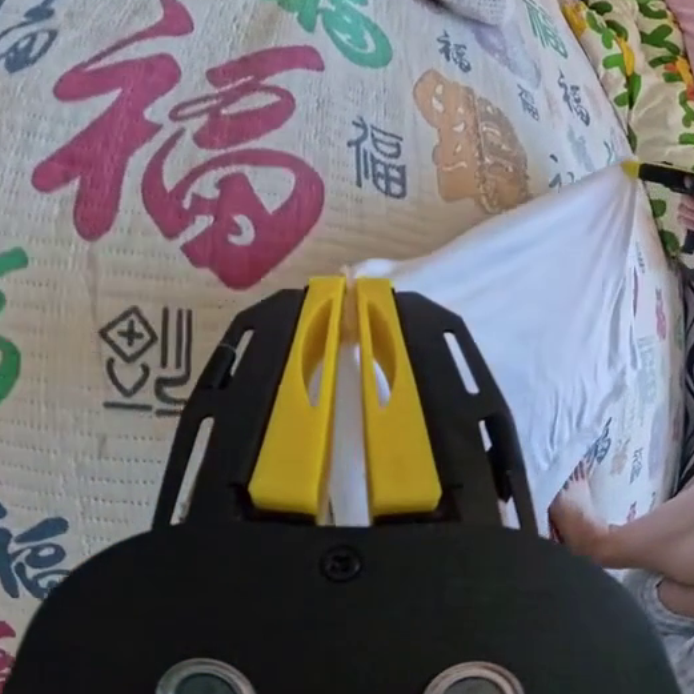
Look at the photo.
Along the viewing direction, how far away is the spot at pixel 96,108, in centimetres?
It's 17.8 centimetres away.
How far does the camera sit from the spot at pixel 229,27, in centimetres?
Somewhere near 21.5 centimetres.
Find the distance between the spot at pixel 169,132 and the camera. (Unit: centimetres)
Around 20.4 centimetres.
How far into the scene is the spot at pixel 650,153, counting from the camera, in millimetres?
I'd say 675 millimetres.
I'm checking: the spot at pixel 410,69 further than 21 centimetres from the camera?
yes
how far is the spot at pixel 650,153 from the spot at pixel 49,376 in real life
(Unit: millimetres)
approx 1184 millimetres
